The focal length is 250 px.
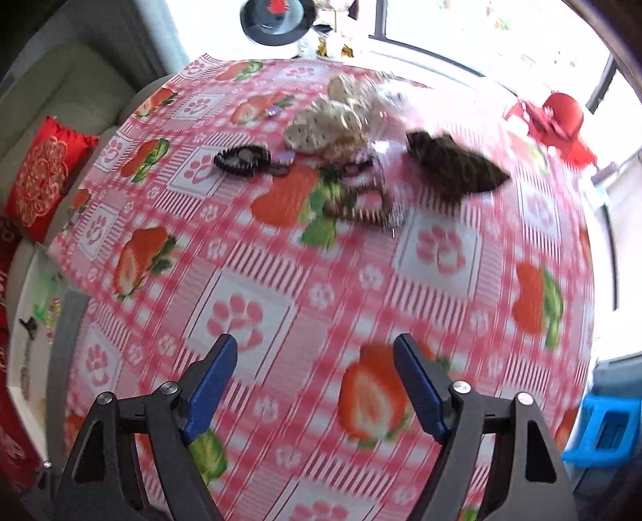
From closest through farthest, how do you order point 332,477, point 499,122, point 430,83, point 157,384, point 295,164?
point 332,477 < point 157,384 < point 295,164 < point 499,122 < point 430,83

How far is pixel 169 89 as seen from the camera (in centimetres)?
31.7

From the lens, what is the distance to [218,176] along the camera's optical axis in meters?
0.231

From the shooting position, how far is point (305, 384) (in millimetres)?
161

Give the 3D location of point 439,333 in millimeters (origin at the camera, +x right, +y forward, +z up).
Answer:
(95, 166, -46)

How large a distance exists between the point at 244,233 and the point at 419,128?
0.783ft

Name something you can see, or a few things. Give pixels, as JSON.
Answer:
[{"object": "red cushion", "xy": [40, 176]}, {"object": "black beaded bracelet", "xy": [241, 158]}, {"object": "blue plastic stool", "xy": [606, 429]}, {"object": "red hat", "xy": [558, 116]}]

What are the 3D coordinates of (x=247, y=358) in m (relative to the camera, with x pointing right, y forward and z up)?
(-0.050, 0.170, -0.063)

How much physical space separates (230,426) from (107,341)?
157mm

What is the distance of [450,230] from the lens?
0.637 ft

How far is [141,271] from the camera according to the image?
20.1 centimetres

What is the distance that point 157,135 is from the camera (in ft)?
0.923

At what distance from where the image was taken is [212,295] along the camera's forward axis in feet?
0.616

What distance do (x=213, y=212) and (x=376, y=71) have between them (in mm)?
346

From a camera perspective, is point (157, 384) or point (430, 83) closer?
point (157, 384)

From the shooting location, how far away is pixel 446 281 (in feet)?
0.587

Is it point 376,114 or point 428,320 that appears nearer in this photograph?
point 428,320

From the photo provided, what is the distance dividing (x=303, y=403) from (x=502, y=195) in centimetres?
28.4
